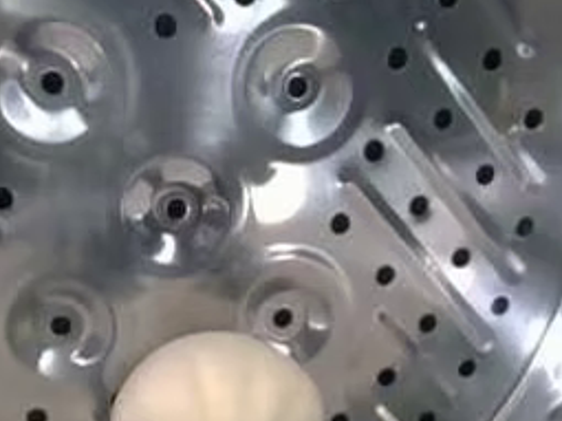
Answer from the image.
What depth does the camera see the held baozi at (217, 411) at? -> roughly 8.9 inches
What depth does the camera see point (65, 364) at? -> roughly 8.9 inches
What depth does the camera see point (73, 325) at? -> roughly 8.8 inches
What depth does the camera see point (234, 89) at? -> roughly 8.8 inches
